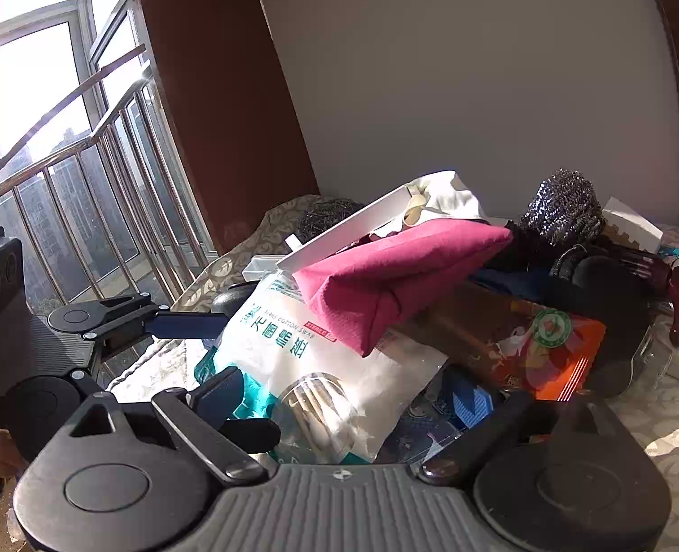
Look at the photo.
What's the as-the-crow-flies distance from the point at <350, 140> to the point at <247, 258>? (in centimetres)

22.1 cm

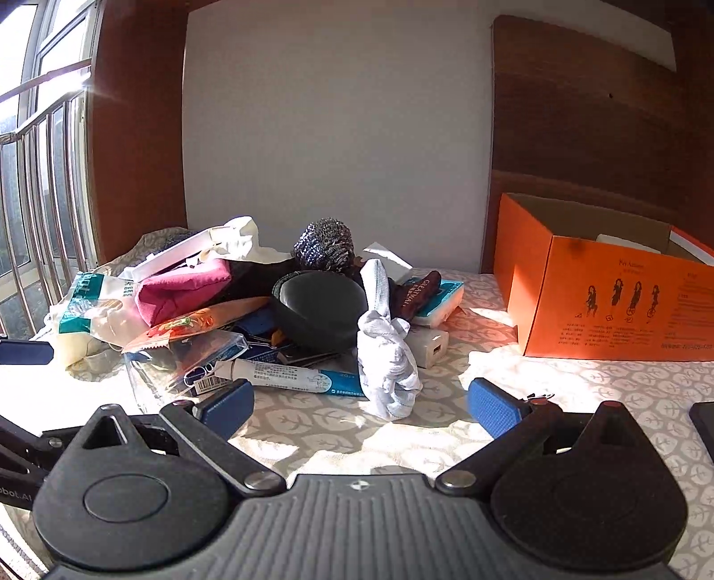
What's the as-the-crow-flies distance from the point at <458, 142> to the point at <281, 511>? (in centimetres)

45.7 cm

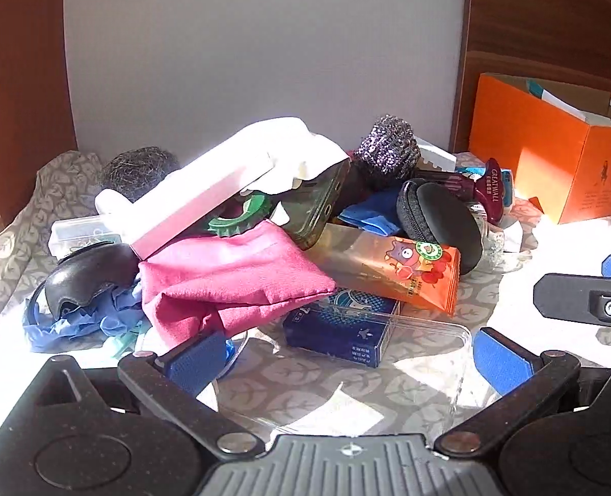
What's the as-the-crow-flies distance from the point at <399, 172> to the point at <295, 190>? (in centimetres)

8.4 cm

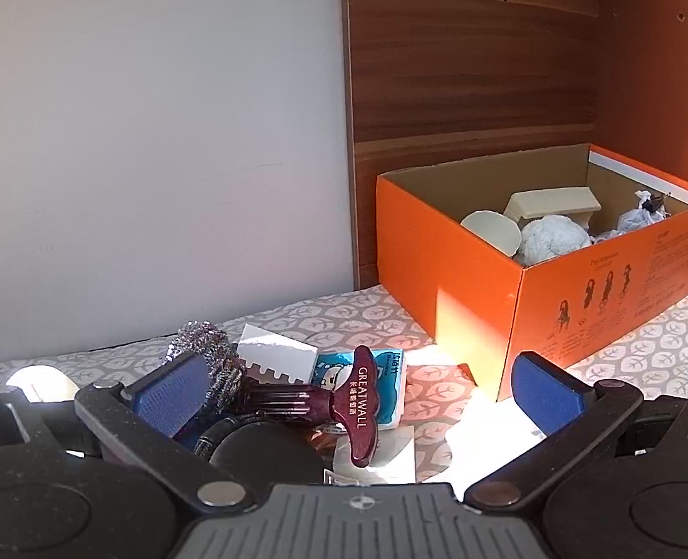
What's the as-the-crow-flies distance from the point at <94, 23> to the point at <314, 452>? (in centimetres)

35.3 cm

